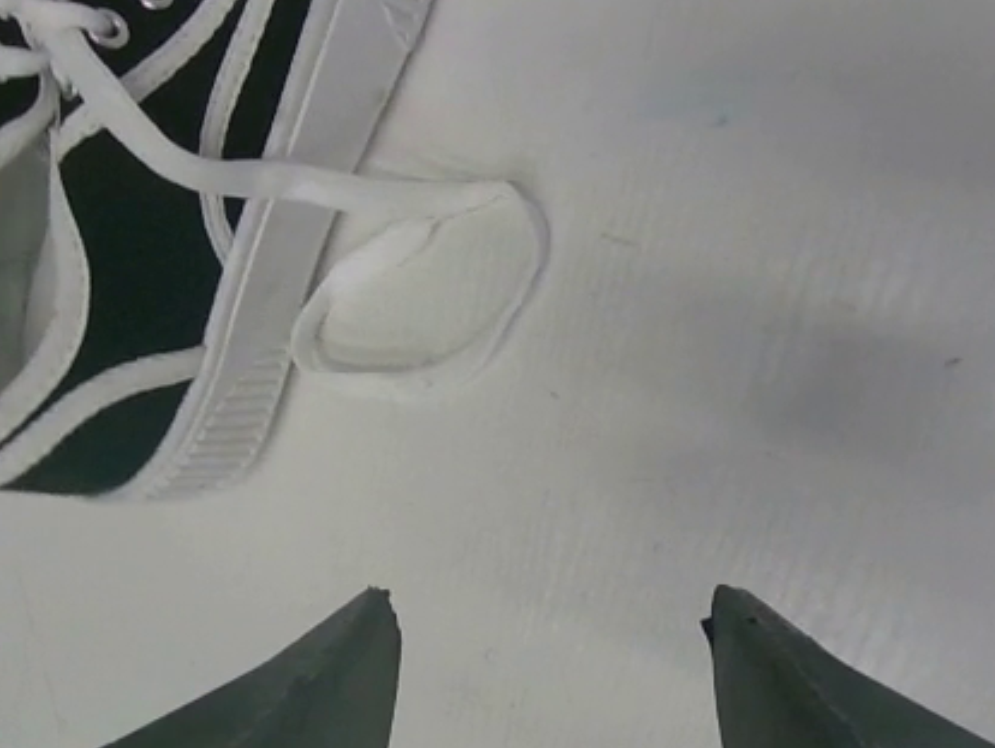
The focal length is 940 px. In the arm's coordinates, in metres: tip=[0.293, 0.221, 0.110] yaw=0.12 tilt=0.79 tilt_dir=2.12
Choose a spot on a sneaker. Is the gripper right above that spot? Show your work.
Sneaker: at (171, 92)
Where the gripper would land: (710, 506)
Error right in the picture: about -0.115 m
Error up in the picture: about 0.099 m
Picture right, in the arm's axes = (cos(yaw), sin(yaw)) = (cos(0.12), sin(0.12)) = (0.993, 0.120)
Picture up, in the arm's axes = (-sin(yaw), cos(yaw)) = (-0.120, 0.993)
Move = error right * picture right + error up * picture up = -0.115 * (0.993, 0.120) + 0.099 * (-0.120, 0.993) = (-0.126, 0.085) m
Goal = tip + move = (0.293, 0.221) + (-0.126, 0.085) = (0.167, 0.306) m
Distance to move = sqrt((-0.126)^2 + 0.085^2) = 0.152 m
Lined up (within 0.02 m)? 0.152 >= 0.02, so no
